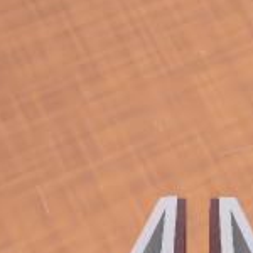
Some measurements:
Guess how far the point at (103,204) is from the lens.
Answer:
Approximately 29.0 cm
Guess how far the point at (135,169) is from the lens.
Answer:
Approximately 29.5 cm
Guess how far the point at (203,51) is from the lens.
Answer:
Approximately 31.3 cm
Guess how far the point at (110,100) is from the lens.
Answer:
Approximately 30.3 cm
